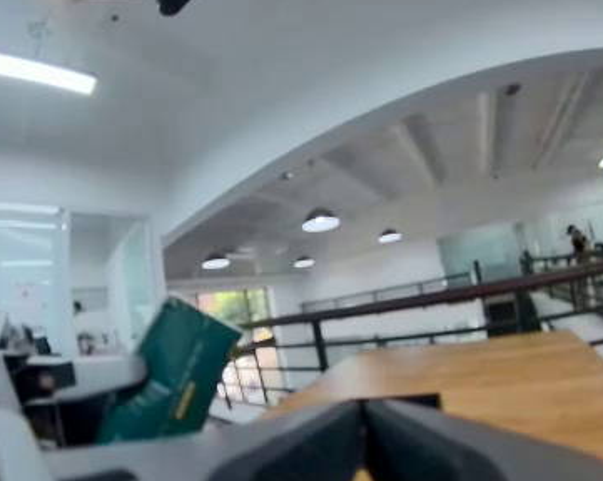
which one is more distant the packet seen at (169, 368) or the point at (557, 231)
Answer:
I think the point at (557, 231).
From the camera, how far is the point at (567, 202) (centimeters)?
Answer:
That's 387.9 centimeters.
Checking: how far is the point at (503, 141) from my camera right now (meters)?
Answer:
About 3.925 meters.
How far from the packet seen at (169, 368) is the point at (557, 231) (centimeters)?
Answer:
Looks like 706.2 centimeters.
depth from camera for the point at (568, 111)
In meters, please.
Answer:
About 2.492 meters.
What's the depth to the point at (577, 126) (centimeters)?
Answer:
Depth: 287.4 centimeters.
